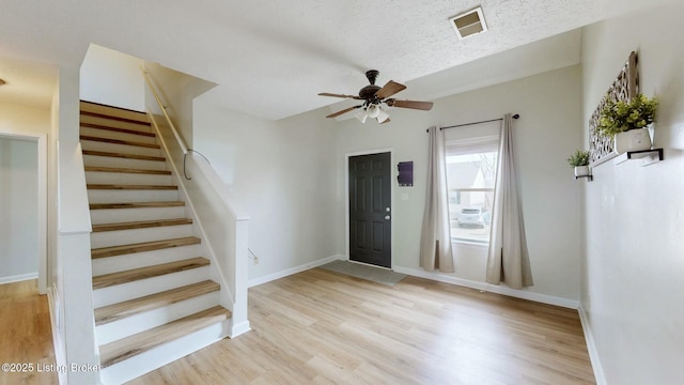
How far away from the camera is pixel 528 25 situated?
1.73 meters

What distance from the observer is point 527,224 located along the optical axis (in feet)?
10.6

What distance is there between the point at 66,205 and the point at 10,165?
3.55m

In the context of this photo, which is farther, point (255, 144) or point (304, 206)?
point (304, 206)

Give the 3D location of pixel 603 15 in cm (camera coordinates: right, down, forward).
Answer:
(161, -109, 161)

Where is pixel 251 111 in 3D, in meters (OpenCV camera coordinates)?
(-1.25, -1.12, 3.64)

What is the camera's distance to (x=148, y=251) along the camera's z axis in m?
2.55

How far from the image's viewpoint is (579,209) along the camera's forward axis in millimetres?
2908

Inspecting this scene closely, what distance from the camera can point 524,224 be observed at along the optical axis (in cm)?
323

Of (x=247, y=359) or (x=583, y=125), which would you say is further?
(x=583, y=125)

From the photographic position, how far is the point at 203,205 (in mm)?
2939

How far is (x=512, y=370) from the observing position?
2.00 m

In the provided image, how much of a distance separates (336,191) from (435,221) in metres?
2.06

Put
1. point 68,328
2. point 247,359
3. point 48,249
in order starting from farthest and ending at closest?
point 48,249 → point 247,359 → point 68,328

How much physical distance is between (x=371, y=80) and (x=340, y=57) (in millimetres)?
404

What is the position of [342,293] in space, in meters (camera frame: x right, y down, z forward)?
(0.01, 1.35, 3.50)

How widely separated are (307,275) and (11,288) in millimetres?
3996

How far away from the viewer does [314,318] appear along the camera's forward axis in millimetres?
2844

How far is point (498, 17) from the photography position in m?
1.66

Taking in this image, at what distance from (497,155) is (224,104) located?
3544 mm

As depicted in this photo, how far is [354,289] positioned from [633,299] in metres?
2.85

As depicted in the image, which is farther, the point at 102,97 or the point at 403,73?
the point at 102,97

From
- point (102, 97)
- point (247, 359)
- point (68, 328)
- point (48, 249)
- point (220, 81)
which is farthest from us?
point (102, 97)
